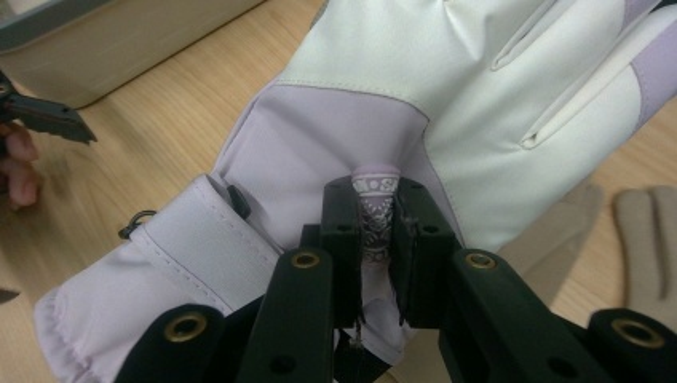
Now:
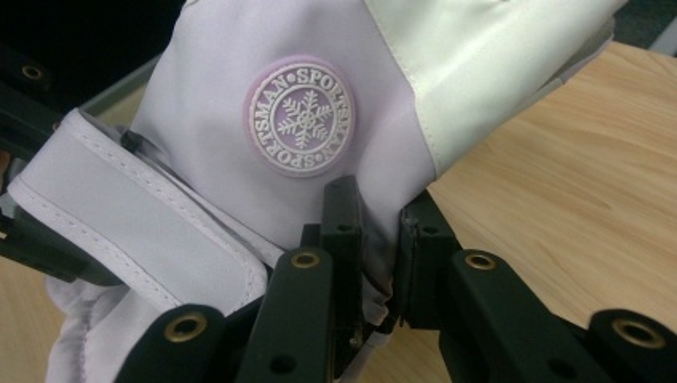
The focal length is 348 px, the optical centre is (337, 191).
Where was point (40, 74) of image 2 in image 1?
moved
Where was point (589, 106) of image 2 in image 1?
out of view
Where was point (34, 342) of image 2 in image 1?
out of view
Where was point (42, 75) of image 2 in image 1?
moved
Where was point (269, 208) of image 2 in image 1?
out of view
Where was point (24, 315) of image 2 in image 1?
out of view
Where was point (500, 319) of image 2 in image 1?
on the gripper
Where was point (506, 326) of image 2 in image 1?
on the gripper
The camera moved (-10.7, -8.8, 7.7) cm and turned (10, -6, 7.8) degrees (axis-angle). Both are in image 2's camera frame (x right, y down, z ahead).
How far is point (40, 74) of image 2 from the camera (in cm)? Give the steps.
In image 1: it moved, so can't triangulate
Estimated depth ≈ 12.9 cm
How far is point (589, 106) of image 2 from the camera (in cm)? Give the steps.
In image 1: out of view, so can't triangulate
Estimated depth ≈ 30.7 cm
